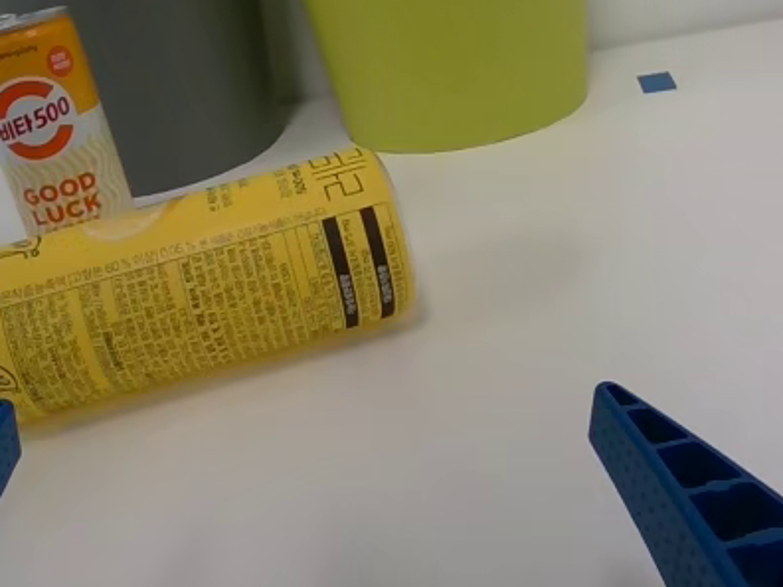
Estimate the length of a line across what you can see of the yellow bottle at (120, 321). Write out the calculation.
Actual span ≈ 6.5 cm
Endpoints: (92, 222), (142, 397)
Span in pixels = √((142 - 92)² + (397 - 222)²) = 182 px
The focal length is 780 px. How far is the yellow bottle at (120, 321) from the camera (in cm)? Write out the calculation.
Depth = focal length · actual span / span in pixels = 780 · 6.5 / 182 = 27.9 cm
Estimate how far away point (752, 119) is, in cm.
38.8
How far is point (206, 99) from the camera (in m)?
0.492
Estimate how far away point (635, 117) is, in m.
0.429
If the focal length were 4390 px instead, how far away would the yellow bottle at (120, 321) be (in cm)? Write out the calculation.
Depth = focal length · actual span / span in pixels = 4390 · 6.5 / 182 = 156.8 cm
